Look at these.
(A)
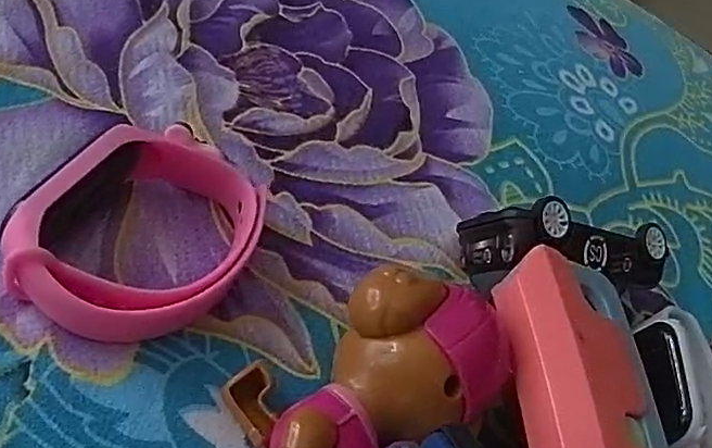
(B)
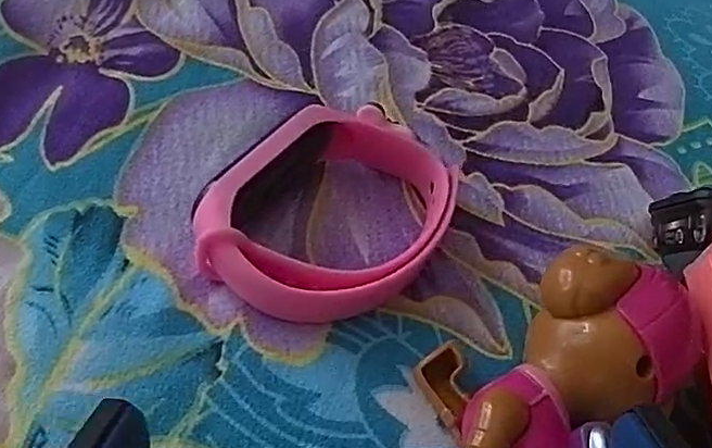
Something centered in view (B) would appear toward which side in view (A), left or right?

left

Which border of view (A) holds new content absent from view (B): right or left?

right

